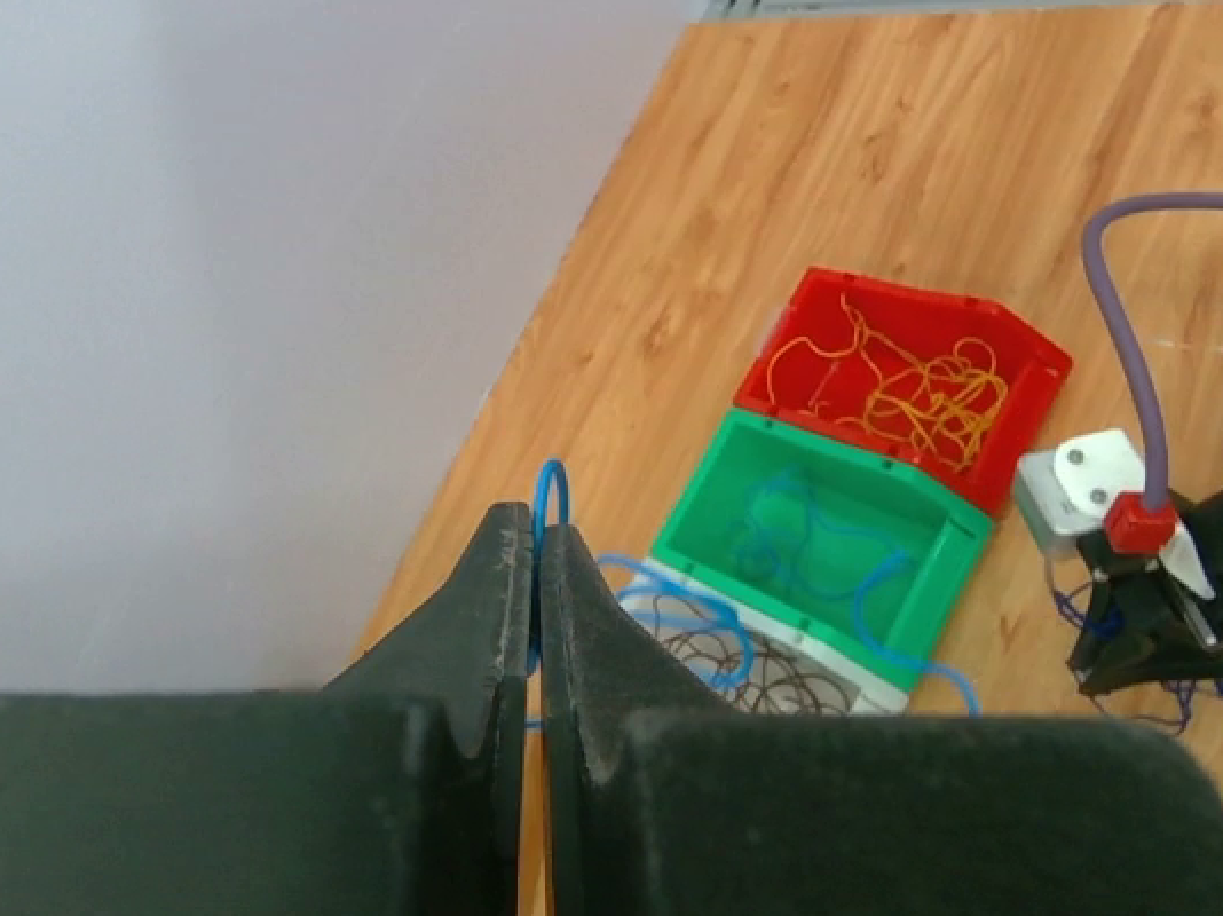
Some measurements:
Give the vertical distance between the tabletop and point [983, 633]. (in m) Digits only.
0.000
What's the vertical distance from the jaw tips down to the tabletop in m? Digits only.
0.536
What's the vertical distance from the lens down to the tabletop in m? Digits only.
0.652
